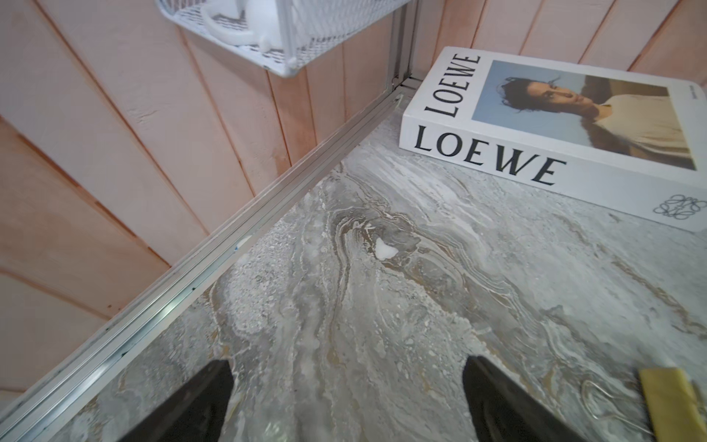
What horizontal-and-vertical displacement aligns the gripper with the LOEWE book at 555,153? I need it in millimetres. 182 mm to the right and 44 mm up.
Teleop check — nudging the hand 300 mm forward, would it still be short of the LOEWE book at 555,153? no
